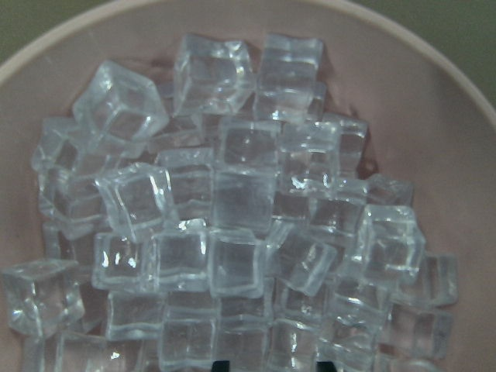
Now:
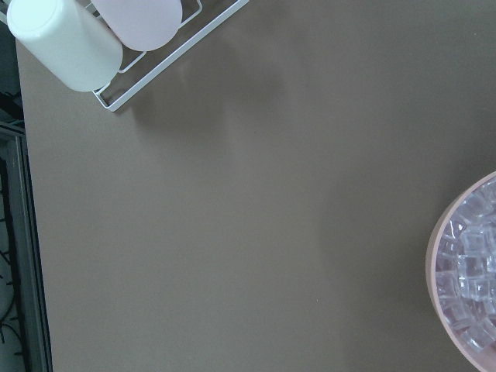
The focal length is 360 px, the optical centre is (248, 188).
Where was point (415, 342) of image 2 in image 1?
out of view
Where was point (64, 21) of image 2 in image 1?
out of view
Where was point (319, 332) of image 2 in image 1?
out of view
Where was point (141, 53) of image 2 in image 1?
out of view
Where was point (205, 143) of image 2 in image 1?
out of view
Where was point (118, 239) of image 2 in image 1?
out of view
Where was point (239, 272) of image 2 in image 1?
out of view
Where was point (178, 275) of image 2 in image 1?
out of view
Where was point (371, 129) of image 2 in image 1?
out of view
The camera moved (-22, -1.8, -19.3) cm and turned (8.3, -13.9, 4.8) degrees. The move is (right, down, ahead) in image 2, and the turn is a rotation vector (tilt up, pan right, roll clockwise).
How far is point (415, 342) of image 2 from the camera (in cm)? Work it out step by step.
Match in image 1: out of view, so can't triangulate
Depth by eye ≈ 38.8 cm
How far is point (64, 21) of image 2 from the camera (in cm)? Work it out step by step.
Match in image 1: out of view, so can't triangulate
Depth by eye ≈ 31.0 cm
